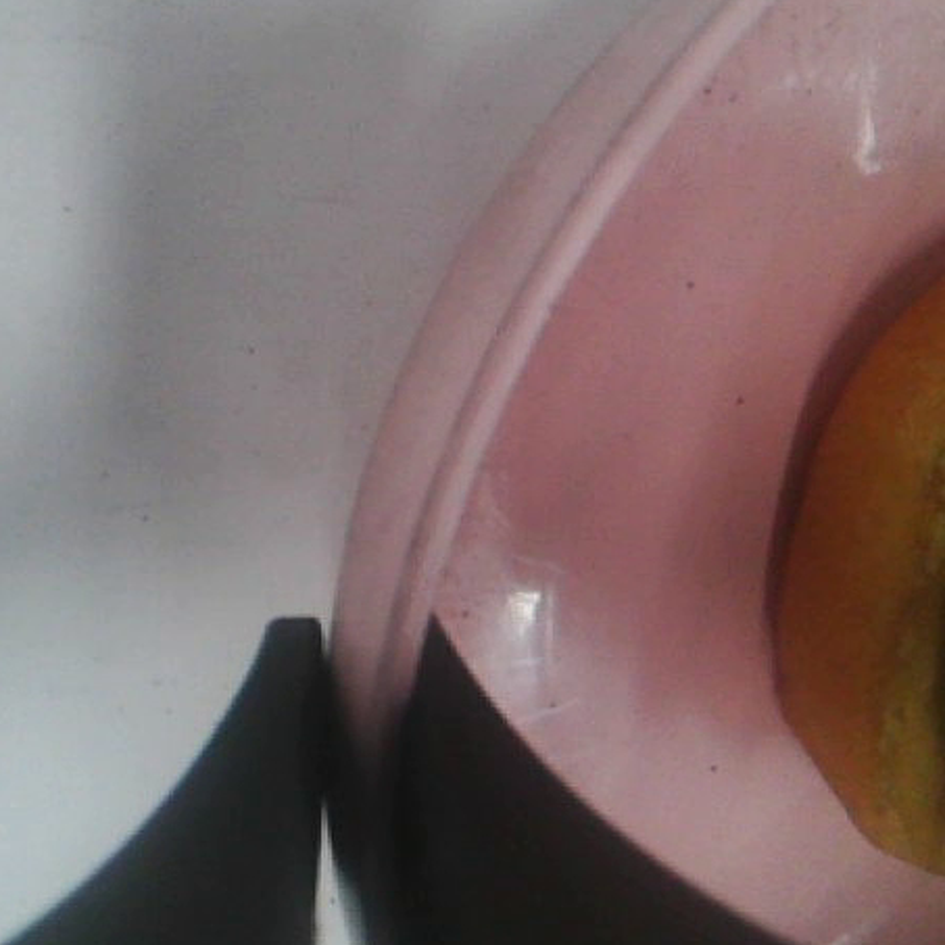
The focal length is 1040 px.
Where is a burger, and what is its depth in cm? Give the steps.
Location: (912, 583)
Opposite edges: (883, 330), (883, 850)
Size in the image = 850 − 330 = 520 px
Real size ≈ 6.9 cm
Depth = focal length × real size ÷ size in the image = 1040 × 6.9 ÷ 520 = 13.8 cm
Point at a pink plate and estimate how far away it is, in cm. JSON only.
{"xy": [641, 478], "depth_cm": 13.5}
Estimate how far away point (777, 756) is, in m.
0.15
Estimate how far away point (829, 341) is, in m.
0.14
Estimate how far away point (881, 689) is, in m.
0.14
